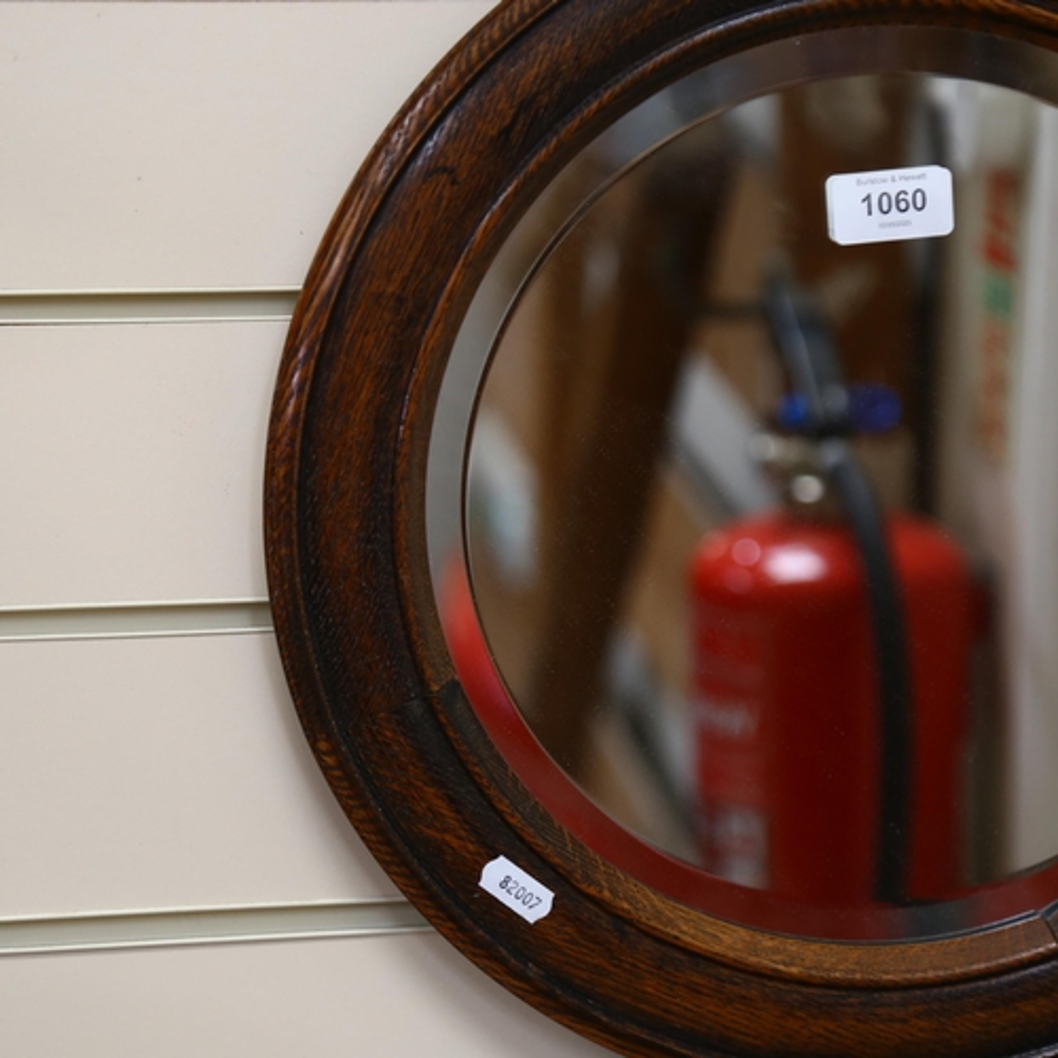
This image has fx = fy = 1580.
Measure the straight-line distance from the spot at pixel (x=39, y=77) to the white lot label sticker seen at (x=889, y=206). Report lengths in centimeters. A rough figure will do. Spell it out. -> thirty-six centimetres
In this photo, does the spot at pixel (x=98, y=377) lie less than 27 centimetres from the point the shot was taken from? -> nope
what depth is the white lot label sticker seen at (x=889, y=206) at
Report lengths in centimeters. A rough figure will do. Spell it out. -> sixty-five centimetres
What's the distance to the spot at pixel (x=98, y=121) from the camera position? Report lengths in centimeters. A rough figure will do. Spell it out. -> sixty-six centimetres
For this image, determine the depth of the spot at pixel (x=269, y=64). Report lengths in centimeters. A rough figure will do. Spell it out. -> sixty-six centimetres
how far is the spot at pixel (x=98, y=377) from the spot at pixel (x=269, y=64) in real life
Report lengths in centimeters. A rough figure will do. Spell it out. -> fifteen centimetres
